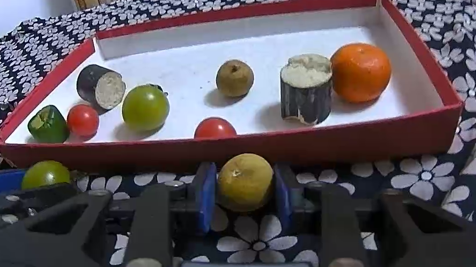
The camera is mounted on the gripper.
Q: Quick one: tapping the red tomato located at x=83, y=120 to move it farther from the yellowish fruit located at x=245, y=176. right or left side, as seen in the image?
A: right
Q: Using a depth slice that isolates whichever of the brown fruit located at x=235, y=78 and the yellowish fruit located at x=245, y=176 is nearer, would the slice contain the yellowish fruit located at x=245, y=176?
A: yes
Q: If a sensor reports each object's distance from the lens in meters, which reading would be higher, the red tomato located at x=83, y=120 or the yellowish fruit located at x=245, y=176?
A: the red tomato
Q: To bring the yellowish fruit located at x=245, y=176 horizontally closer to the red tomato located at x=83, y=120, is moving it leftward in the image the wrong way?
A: no
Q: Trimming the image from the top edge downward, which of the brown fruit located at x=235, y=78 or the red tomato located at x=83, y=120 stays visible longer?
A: the red tomato
